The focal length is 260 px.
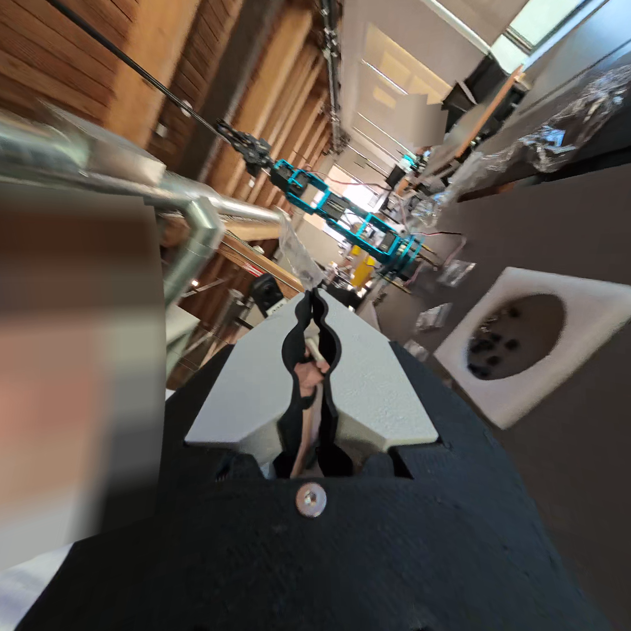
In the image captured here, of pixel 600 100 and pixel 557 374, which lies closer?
pixel 557 374

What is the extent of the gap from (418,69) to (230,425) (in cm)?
656.1

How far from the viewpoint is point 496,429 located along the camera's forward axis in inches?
7.63

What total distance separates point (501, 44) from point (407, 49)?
1479mm

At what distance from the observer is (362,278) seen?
271.9 cm

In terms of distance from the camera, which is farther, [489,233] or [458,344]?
[489,233]

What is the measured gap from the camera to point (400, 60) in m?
4.701

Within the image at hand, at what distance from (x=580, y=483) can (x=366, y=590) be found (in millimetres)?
167

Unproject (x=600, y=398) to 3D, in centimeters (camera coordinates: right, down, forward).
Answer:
(16.1, 4.7, 14.9)

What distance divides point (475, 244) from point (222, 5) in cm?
399.9

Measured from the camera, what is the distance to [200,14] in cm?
251.6

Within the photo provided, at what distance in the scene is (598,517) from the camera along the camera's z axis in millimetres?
124

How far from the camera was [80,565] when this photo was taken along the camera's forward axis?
4.5 cm

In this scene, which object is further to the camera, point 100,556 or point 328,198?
point 328,198

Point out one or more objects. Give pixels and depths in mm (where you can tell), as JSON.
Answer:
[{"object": "small clear plastic bag", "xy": [296, 256]}, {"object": "blue robot arm kit", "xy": [344, 218], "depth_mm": 504}, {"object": "foam square", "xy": [505, 403], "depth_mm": 185}]

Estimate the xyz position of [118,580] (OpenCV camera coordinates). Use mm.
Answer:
(-30, 41, 41)

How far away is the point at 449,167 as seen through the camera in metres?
2.534

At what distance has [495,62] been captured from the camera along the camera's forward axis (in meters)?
2.311
